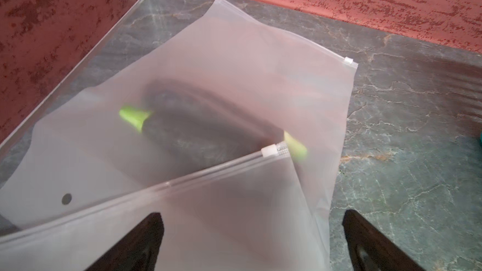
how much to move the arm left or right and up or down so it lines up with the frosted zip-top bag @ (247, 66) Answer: 0.3 inches to the left / 1.2 inches up
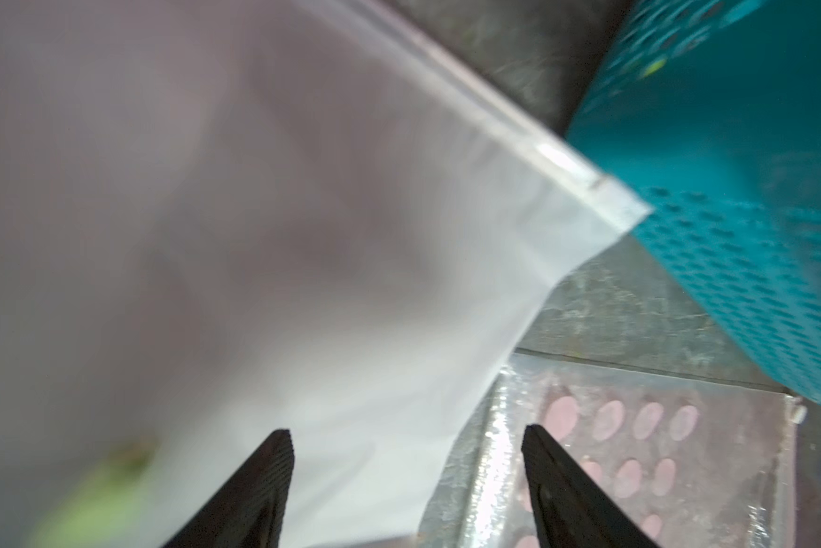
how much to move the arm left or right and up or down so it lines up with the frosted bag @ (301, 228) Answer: 1.6 inches to the left / 1.8 inches up
